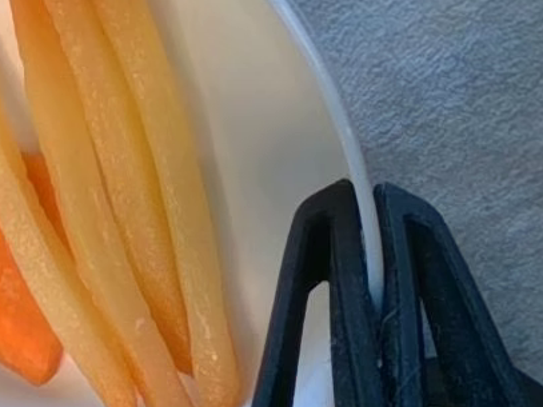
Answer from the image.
Operator: Farther one, the spot at [447, 136] or the spot at [134, 182]?
Robot: spot at [447, 136]
Operator: For this image, determine the depth of the scraps near [83, 199]. I need it in cm. No need to be exact.
Robot: 14
Operator: If I'm looking through this camera, how far away is the spot at [162, 300]? I need it in cm. No need to be exact.
Robot: 14
Operator: Now find how far the scraps near [83, 199] is from the spot at [470, 67]. I need it in cm. No need to be exact.
Robot: 64
Operator: Depth ordering question: the spot at [470, 67] in front of the spot at [210, 402] relative to the camera? (yes/no)
Robot: No.
Operator: How far is the spot at [447, 136] to the spot at [459, 31]? I need it in cm. No need to be exact.
Robot: 9
Operator: What's the z-distance of the spot at [459, 31] from the camera? I need it in cm. No need to be exact.
Robot: 73
Operator: How far is the spot at [462, 107] from me, looking through this camera? I need it in cm. No need to be exact.
Robot: 74
